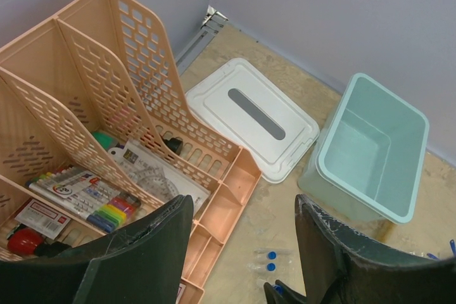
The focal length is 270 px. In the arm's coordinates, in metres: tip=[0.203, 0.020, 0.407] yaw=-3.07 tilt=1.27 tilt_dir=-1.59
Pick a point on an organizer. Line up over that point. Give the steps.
Organizer: at (82, 77)
Spot straight below the gripper: (187, 254)
Error right in the picture ≈ -0.181 m
Error up in the picture ≈ 0.215 m
Picture right, in the arm's axes = (cos(yaw), sin(yaw)) = (cos(-3.07), sin(-3.07)) = (-0.997, -0.072)
Picture up, in the arm's axes = (-sin(yaw), cos(yaw)) = (0.072, -0.997)
Move = error right × picture right + error up × picture up = -0.181 × (-0.997, -0.072) + 0.215 × (0.072, -0.997) = (0.196, -0.201) m
Goal = tip + move = (0.203, 0.020) + (0.196, -0.201) = (0.399, -0.181) m
Length of the move = √(0.196² + (-0.201)²) = 0.281 m
Lined up before the move (within 0.02 m)? 0.281 ≥ 0.02, so no
